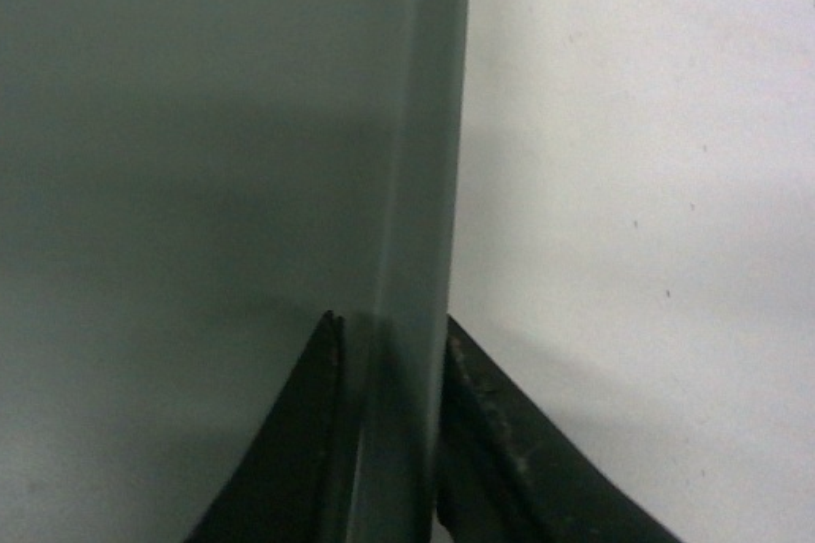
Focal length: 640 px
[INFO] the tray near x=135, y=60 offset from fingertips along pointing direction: 44 mm
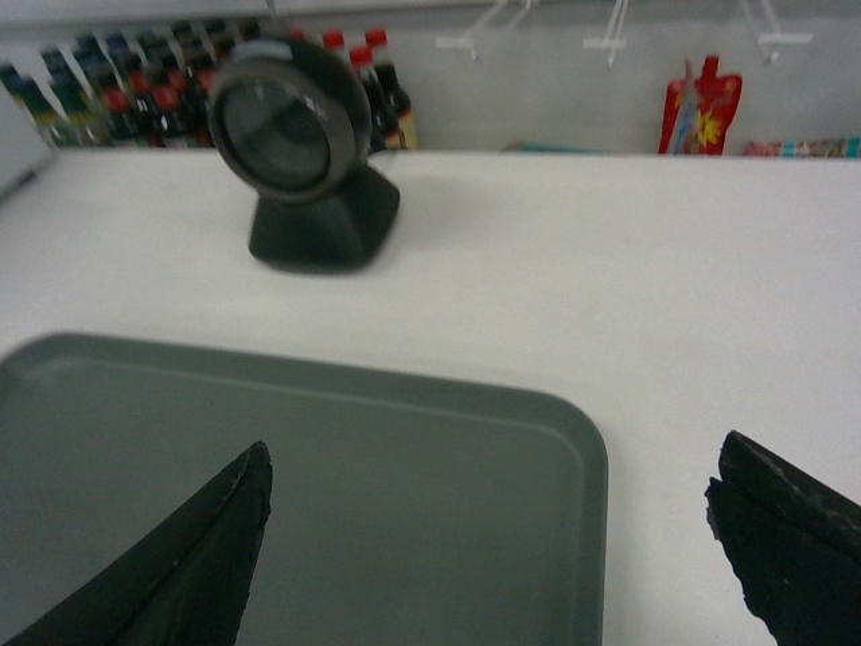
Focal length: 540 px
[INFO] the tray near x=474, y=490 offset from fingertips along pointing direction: 89 mm
